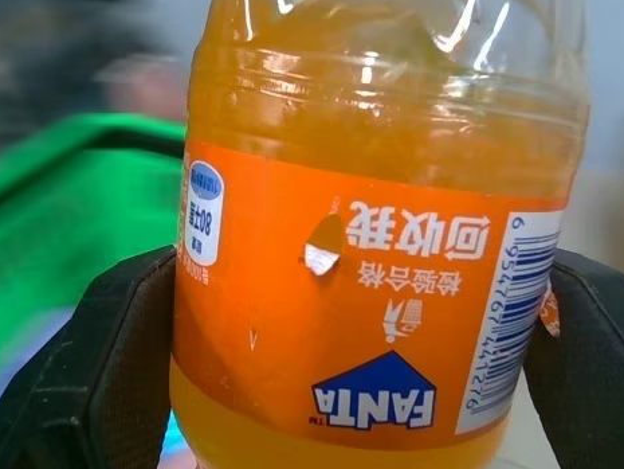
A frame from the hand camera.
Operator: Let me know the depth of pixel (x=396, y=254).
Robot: Looks like 6.4 cm.
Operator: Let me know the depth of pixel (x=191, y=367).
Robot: Looks like 7.8 cm.
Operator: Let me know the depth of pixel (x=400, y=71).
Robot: Looks like 6.5 cm.
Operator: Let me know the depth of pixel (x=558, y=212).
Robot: Looks like 7.0 cm.
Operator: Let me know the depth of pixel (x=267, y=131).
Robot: Looks like 6.7 cm.
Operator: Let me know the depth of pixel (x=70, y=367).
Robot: Looks like 6.3 cm.
